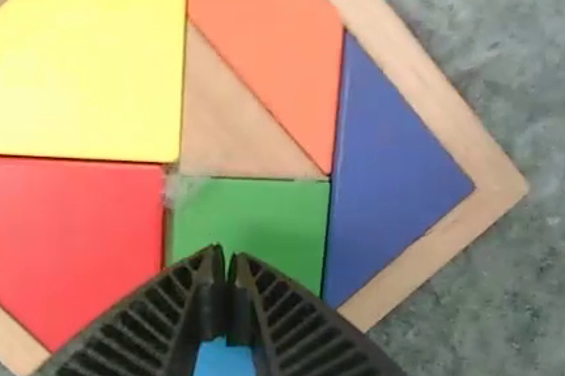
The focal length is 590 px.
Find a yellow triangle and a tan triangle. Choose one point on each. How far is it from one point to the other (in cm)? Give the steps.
Yellow triangle: at (69, 72), depth ~ 14.1 cm
Tan triangle: at (233, 137), depth ~ 14.5 cm
Offset in the image plane ~ 4.2 cm
Depth offset = 14.5 - 14.1 = 0.4 cm
Straight-line distance = sqrt(offset in the image plane**2 + depth offset**2) = sqrt(4.2**2 + 0.4**2) = 4.2 cm
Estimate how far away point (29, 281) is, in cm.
14.6
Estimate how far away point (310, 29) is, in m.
0.143
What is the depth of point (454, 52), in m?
0.150
